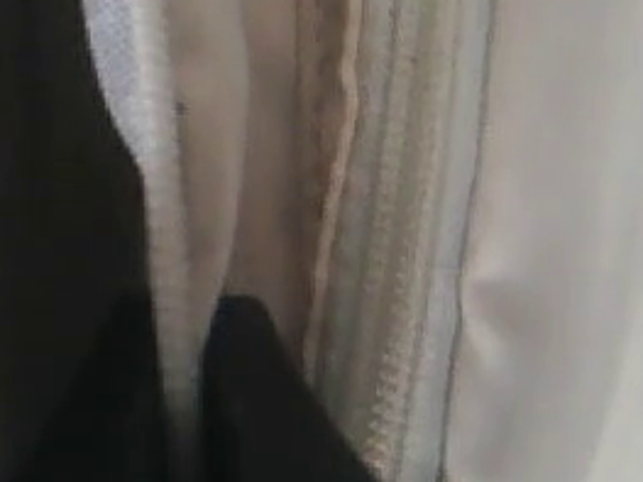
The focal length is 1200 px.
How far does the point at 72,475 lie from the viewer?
8.5cm

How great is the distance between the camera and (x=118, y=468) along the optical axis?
0.283 feet

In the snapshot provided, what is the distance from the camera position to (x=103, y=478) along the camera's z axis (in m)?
0.085

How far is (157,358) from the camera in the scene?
10.3cm

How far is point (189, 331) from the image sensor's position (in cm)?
10.5

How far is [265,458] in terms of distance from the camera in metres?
0.089
